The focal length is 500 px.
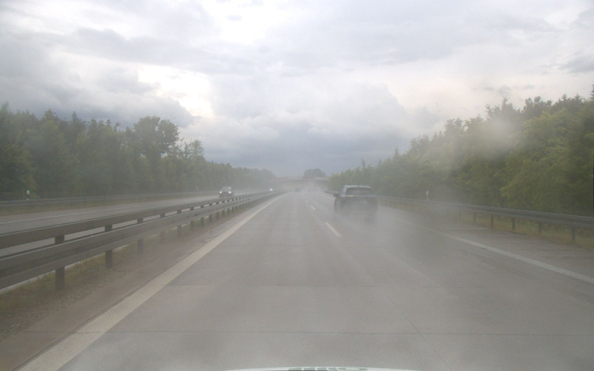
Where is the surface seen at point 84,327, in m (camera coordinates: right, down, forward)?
(-2.33, 1.48, 5.35)

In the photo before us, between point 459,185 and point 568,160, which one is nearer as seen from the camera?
point 568,160

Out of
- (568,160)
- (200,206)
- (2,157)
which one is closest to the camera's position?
(200,206)

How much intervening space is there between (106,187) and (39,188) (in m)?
10.3

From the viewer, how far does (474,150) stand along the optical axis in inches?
1145

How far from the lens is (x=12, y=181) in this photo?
34.6m

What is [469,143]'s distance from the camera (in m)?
31.4

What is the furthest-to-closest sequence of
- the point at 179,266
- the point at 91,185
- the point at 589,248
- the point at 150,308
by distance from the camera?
the point at 91,185, the point at 589,248, the point at 179,266, the point at 150,308

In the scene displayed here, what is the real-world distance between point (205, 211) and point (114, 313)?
10.9 meters

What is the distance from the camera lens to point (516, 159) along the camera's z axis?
23.4 meters

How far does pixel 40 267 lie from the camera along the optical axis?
6160mm

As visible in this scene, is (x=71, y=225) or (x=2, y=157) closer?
(x=71, y=225)

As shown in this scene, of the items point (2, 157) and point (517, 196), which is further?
point (2, 157)

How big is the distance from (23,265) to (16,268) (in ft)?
0.37

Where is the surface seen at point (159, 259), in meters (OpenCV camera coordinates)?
(-3.00, 1.55, 10.51)

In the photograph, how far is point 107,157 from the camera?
173 feet

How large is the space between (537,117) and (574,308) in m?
18.2

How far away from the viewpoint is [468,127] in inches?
1223

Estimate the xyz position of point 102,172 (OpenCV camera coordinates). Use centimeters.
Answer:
(-1931, -89, 4840)

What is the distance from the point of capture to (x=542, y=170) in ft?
71.9

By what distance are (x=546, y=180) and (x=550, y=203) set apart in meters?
0.97

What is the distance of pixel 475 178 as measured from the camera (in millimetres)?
31392

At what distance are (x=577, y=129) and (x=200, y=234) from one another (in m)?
15.9
